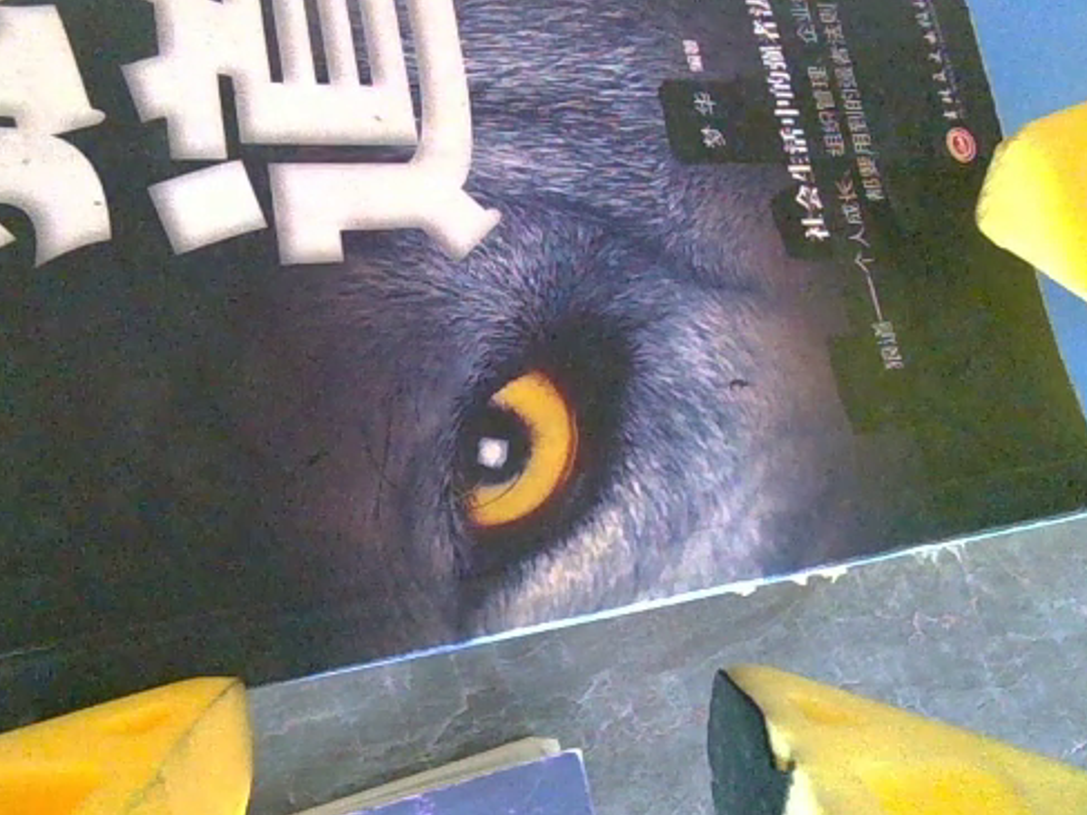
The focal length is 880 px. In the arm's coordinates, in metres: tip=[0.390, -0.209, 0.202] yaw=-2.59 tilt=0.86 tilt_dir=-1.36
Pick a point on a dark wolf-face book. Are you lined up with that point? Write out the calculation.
Dark wolf-face book: at (697, 374)
Going straight down, the gripper lands at: (458, 713)
Offset right in the image ≈ 0.033 m
Offset up in the image ≈ 0.044 m
Image right, in the arm's axes = (cos(yaw), sin(yaw)) = (cos(-2.59), sin(-2.59)) = (-0.852, -0.524)
Image up, in the arm's axes = (-sin(yaw), cos(yaw)) = (0.524, -0.852)
Move = offset right × image right + offset up × image up = 0.033 × (-0.852, -0.524) + 0.044 × (0.524, -0.852) = (-0.005, -0.055) m
Goal = tip + move = (0.390, -0.209) + (-0.005, -0.055) = (0.385, -0.264) m
Length of the move = √((-0.005)² + (-0.055)²) = 0.055 m
Lined up (within 0.02 m)? 0.055 ≥ 0.02, so no
